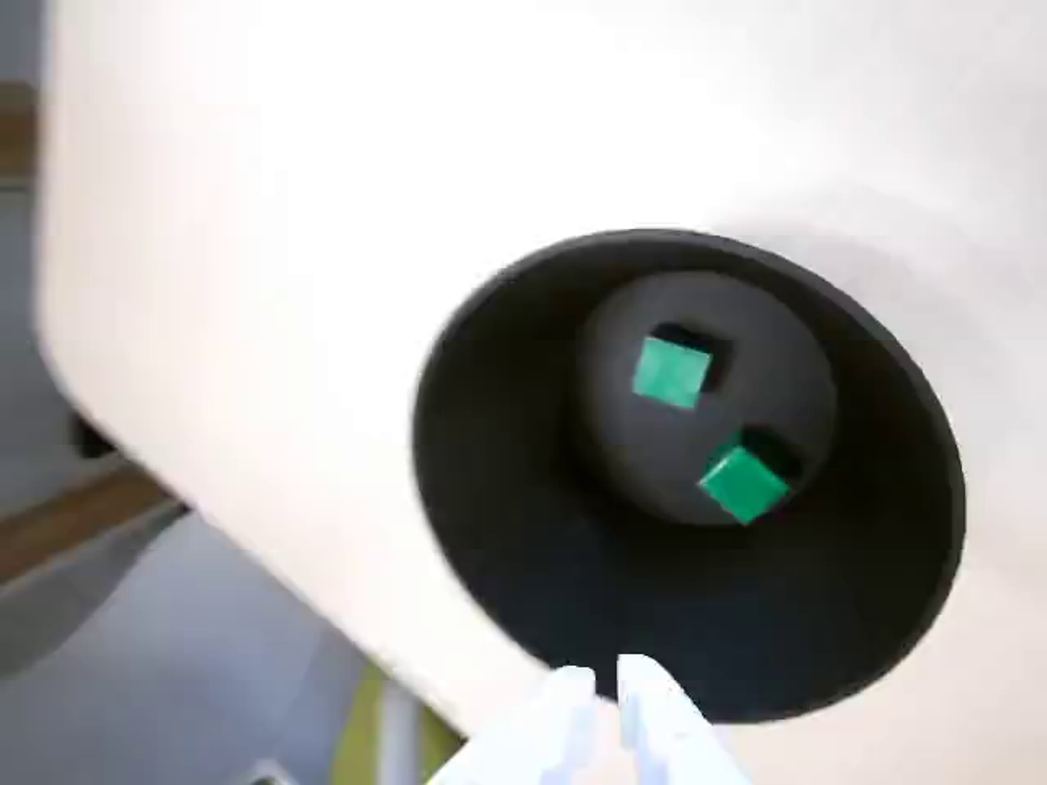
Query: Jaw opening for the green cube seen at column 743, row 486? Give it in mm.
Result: Around 23mm
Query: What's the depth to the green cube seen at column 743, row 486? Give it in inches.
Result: Around 7.5in
